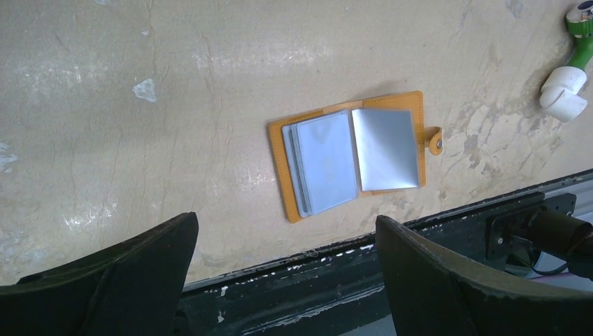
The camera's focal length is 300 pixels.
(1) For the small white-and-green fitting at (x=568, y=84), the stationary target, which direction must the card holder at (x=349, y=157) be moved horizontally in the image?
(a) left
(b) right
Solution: (b) right
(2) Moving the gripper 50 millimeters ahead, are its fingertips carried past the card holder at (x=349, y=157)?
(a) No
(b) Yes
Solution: (a) No
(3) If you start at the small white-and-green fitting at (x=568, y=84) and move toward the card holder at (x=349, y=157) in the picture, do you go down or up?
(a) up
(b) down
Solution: (b) down
